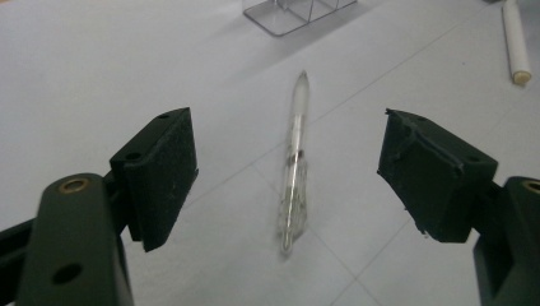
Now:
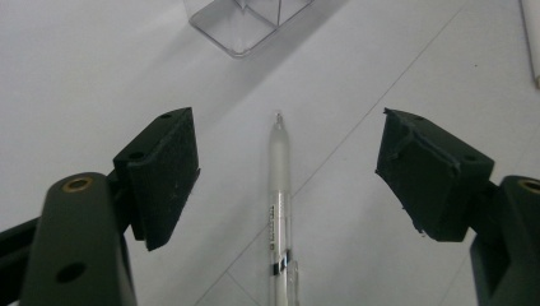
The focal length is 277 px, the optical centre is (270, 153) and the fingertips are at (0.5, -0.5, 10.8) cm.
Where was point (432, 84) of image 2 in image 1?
[426, 72]
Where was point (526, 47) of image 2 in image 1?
[506, 56]
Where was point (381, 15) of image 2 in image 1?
[390, 25]
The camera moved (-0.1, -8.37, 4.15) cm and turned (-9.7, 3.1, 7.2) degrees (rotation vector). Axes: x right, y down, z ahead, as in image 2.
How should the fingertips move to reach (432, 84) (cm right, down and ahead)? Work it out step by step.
Same point in image 1: (426, 72)
Lens distortion: small
Without the rotation = (426, 72) rotated by (9.7, -3.1, -7.2) degrees = (403, 2)
Shift in y = 2 - 84 = -82 px
Pixels from centre = 2 - 153 = -151 px
Depth = (focal length * move down - pixels from centre * move ahead) / shift = (277 * (-8.37) - (-151) * 4.15) / (-82) = (-2318.49 - (-626.65)) / (-82) = -1691.84 / (-82) = 20.6 cm
Right of the camera: about 12.2 cm
Down from the camera: about -5.1 cm
Offset = (right, down, depth) - fingertips = (12.2, -5.1, 20.6) - (0.5, -0.5, 10.8) = (11.7, -4.6, 9.8) cm
If I closed now, would that point be between the fingertips? no
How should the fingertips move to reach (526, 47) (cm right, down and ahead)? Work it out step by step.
Same point in image 1: (506, 56)
Lens distortion: small
Without the rotation = (506, 56) rotated by (9.7, -3.1, -7.2) degrees = (483, -25)
Shift in y = -25 - 47 = -72 px
Pixels from centre = -25 - 153 = -178 px
Depth = (focal length * move down - pixels from centre * move ahead) / shift = (277 * (-8.37) - (-178) * 4.15) / (-72) = (-2318.49 - (-738.7)) / (-72) = -1579.79 / (-72) = 21.9 cm
Right of the camera: about 20.4 cm
Down from the camera: about -8.4 cm
Offset = (right, down, depth) - fingertips = (20.4, -8.4, 21.9) - (0.5, -0.5, 10.8) = (19.9, -7.9, 11.1) cm
If I closed now, would that point be between the fingertips? no
